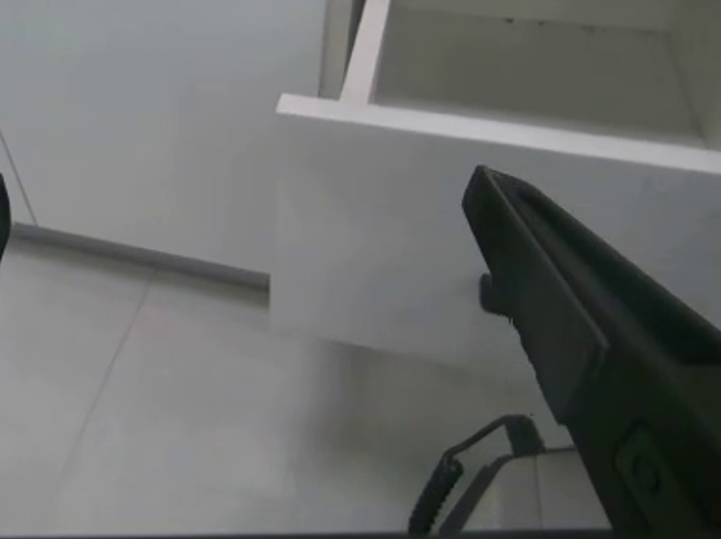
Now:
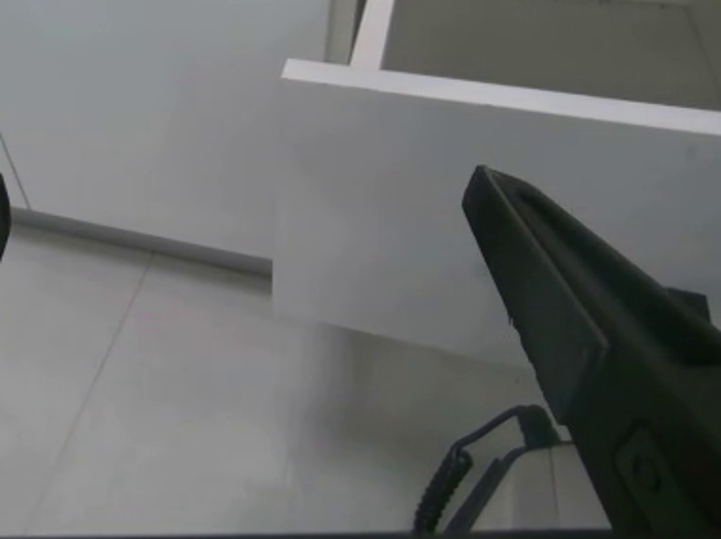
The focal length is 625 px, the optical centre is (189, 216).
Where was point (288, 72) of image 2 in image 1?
[282, 106]
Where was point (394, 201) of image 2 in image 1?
[384, 224]
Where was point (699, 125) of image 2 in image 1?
[658, 157]
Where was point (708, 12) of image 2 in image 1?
[684, 40]
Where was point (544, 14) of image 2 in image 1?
[529, 40]
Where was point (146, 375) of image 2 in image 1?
[149, 387]
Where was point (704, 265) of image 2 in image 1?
[670, 284]
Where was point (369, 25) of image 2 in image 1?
[361, 59]
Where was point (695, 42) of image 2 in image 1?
[672, 69]
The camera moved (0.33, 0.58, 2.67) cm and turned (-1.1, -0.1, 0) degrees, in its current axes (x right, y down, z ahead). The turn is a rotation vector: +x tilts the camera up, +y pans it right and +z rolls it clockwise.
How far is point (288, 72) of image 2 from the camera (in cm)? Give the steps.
Match in image 1: (282, 106)
Lens distortion: small
Without the rotation = (282, 106) rotated by (1.1, 0.1, 0) degrees = (283, 94)
Parallax in y = 94 - 72 = 22 px
Pixels from centre = 94 - 216 = -122 px
Depth = (focal length * move down - pixels from centre * move ahead) / parallax = (625 * 0.58 - (-122) * 2.67) / 22 = (362.5 - (-325.74)) / 22 = 688.24 / 22 = 31.3 cm
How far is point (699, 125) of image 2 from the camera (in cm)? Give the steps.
Match in image 1: (658, 157)
Lens distortion: too large to triangulate
Depth ≈ 27.2 cm
